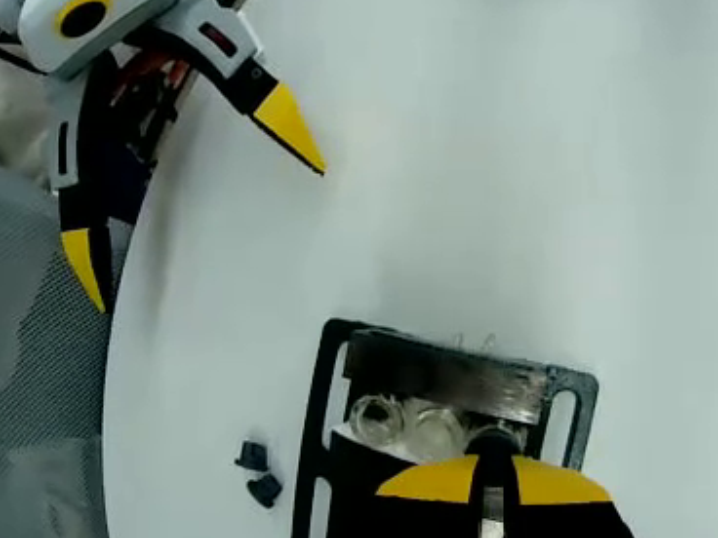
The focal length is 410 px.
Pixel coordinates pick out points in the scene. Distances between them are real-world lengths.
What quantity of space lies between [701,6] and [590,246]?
0.744ft

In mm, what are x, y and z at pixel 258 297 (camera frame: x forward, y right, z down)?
(235, -59, 16)

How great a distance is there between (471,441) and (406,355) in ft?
0.144

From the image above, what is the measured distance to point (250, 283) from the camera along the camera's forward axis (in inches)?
9.39

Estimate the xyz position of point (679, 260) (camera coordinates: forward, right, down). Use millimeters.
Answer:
(163, 160, -4)

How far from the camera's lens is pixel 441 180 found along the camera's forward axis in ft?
0.699

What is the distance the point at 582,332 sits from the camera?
175mm

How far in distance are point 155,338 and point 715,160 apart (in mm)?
369

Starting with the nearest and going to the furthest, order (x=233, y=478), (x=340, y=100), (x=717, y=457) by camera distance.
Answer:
(x=717, y=457) → (x=233, y=478) → (x=340, y=100)

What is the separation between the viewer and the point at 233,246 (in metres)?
0.248

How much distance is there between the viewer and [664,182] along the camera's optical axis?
173mm

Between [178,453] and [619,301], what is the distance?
0.279 metres

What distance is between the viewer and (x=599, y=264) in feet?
0.583

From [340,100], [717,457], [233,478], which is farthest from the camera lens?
[340,100]

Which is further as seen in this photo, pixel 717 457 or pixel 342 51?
pixel 342 51

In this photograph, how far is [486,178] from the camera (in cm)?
20.5

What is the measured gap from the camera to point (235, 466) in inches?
8.71

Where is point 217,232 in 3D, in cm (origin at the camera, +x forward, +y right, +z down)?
(25.5, -9.2, -2.2)

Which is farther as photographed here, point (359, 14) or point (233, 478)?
point (359, 14)

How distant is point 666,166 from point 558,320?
0.353 ft

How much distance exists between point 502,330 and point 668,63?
0.202 metres

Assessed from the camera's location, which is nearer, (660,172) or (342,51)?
(660,172)

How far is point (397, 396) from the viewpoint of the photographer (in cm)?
15.4
